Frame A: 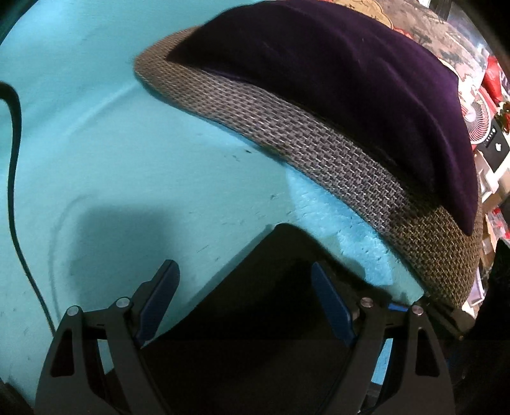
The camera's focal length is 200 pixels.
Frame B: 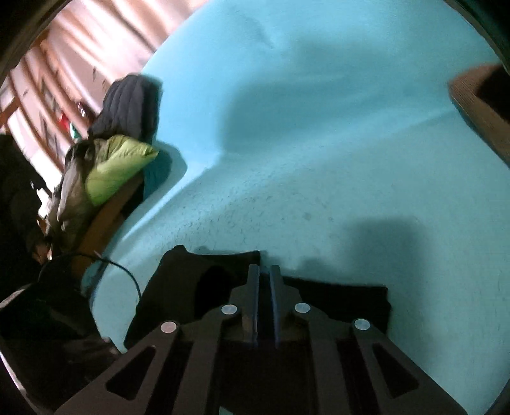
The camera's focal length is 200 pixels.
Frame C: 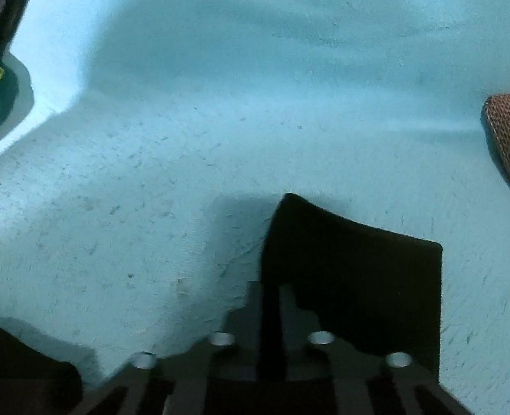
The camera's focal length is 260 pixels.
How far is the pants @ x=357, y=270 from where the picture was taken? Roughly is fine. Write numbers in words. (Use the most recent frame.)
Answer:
Fourteen centimetres
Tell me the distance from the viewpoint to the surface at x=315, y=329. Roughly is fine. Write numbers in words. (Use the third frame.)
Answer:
Nine centimetres
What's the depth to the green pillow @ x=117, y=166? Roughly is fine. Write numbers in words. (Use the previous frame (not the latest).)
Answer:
Fifty-four centimetres
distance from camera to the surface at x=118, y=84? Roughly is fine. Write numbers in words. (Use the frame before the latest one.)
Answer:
Fifty-four centimetres
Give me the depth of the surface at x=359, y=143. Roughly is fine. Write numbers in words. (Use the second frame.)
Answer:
Twenty-eight centimetres
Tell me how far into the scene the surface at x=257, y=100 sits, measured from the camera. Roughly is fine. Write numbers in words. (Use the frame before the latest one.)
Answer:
Forty centimetres
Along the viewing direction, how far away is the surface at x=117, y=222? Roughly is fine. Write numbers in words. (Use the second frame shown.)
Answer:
Sixty-eight centimetres
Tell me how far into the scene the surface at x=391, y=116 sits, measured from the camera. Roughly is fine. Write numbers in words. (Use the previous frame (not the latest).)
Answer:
Twenty-eight centimetres
